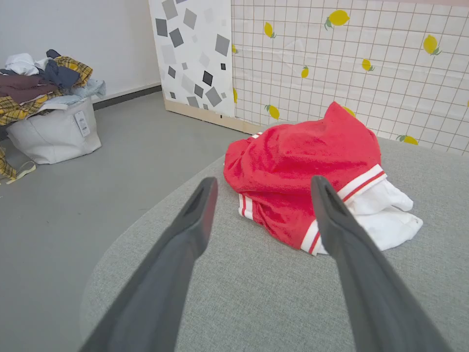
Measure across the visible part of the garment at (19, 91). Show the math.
True span ≈ 10.9 cm
Edge pixels: (19, 103), (21, 75)
Span in the image = sqrt((21 - 19)^2 + (103 - 75)^2) = 28 px
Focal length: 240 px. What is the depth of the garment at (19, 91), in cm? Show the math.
Distance from the camera = focal length * true span / span in the image = 240 * 10.9 / 28 = 93.4 cm
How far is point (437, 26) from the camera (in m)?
0.732
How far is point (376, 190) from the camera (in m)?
0.268
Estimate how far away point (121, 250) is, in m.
0.265
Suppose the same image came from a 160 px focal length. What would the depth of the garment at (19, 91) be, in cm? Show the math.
Distance from the camera = focal length * true span / span in the image = 160 * 10.9 / 28 = 62.3 cm
